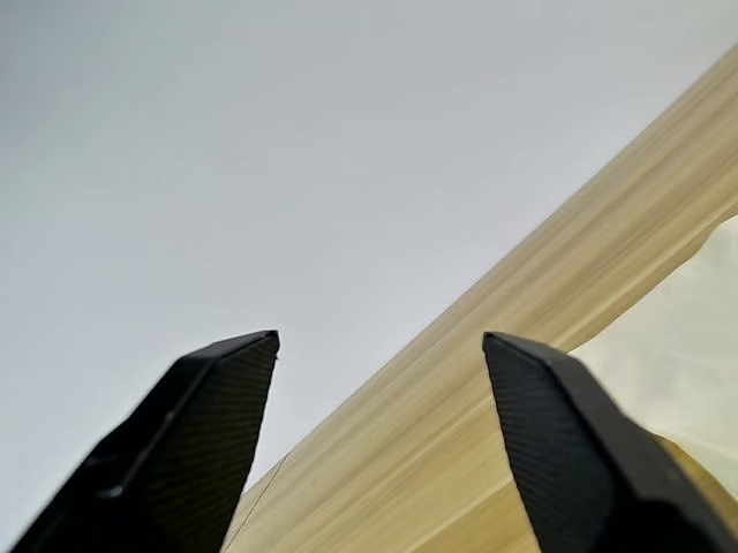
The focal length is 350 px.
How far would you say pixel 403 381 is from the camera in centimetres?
56.1

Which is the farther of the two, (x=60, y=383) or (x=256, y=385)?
(x=60, y=383)

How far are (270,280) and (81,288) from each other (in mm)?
363

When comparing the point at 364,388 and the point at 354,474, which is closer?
the point at 354,474

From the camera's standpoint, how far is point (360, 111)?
0.548m

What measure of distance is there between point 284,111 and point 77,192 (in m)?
0.409

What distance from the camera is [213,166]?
587 mm

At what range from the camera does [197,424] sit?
63 millimetres

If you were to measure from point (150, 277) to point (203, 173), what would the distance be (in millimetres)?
216

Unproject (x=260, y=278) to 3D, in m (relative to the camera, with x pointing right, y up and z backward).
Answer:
(-0.208, 0.037, -0.629)

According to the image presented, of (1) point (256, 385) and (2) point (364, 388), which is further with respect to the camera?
(2) point (364, 388)

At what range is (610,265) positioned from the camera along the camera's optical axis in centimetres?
35.8

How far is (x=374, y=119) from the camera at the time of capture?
548mm

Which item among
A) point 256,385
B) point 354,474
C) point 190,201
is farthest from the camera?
point 190,201

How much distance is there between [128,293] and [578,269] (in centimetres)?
73.4

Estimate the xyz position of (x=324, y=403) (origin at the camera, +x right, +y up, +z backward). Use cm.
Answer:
(-10.0, -20.7, -68.6)

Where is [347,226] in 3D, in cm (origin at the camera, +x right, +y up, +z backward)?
(-4.8, 12.4, -59.5)

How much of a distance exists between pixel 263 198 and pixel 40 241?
445mm

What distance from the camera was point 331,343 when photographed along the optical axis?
65.3cm

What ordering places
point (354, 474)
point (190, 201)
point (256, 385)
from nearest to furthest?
point (256, 385) < point (354, 474) < point (190, 201)

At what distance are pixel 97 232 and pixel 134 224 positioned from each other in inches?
3.03

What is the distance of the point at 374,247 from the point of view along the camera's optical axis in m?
0.601

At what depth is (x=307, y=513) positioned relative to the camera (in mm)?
472
